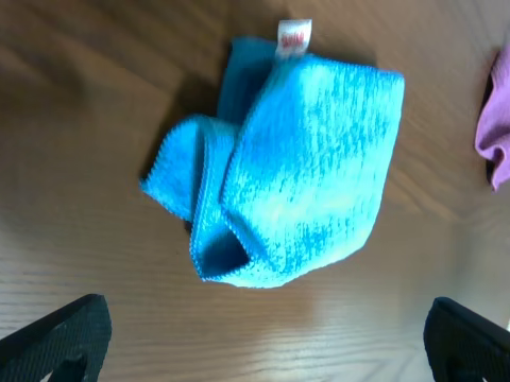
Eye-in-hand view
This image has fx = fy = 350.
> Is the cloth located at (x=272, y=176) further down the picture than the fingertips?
no
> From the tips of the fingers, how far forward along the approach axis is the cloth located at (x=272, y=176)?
roughly 9.3 cm
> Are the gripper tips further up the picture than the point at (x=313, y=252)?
no
